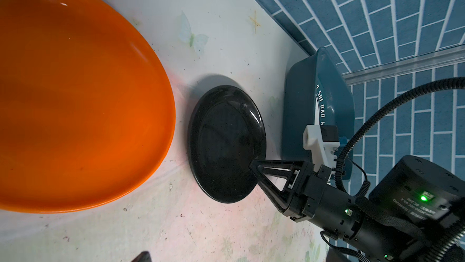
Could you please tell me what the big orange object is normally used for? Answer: Serving food
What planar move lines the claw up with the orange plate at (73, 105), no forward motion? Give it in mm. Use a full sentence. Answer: The end effector points straight at the orange plate at (73, 105) after shifting 130 mm left and 56 mm up.
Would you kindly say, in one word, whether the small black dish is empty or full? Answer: Empty
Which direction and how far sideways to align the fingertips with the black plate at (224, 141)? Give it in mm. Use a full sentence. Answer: The off-center distance of the black plate at (224, 141) from the gripper centerline is 21 mm left.
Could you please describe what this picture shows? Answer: A black robotic gripper is next to a small black dish on a pale, marked surface, with a large orange plate, a blue container and a blue tiled wall nearby.
